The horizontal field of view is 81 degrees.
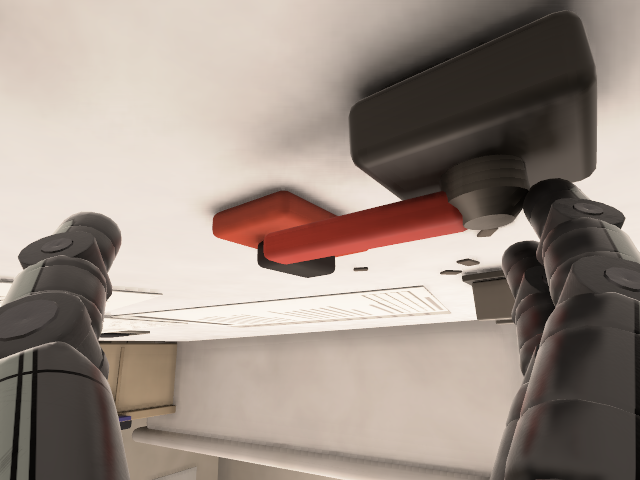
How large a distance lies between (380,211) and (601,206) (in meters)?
0.07

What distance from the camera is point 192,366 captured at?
2.11m

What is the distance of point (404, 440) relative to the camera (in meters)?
1.36

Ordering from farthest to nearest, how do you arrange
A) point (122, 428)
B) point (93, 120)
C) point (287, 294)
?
point (122, 428), point (287, 294), point (93, 120)

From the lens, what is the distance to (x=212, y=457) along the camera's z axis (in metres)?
3.31

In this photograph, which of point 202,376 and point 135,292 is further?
point 202,376

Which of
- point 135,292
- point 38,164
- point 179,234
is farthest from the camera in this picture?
point 135,292

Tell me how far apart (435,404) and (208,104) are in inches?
55.72

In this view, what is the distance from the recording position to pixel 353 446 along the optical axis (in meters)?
1.46

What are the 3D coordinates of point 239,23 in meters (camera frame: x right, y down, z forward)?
(-0.022, -0.060, 0.103)

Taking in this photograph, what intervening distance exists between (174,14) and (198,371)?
2.22m

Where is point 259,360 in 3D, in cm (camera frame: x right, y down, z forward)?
(-29.6, 59.1, 183.6)

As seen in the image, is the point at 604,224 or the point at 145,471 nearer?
the point at 604,224

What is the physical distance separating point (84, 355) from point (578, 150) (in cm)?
14.7

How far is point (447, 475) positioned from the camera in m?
1.24

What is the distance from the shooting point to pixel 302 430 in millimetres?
1609

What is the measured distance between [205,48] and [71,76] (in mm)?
47

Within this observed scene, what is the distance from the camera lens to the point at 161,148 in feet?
0.54

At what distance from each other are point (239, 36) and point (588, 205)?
0.347ft

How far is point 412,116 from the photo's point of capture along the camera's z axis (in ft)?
0.37

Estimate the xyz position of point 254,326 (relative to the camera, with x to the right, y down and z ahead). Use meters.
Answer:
(-0.196, 0.259, 1.123)

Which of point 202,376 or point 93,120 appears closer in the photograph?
point 93,120

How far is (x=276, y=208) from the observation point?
0.20 m
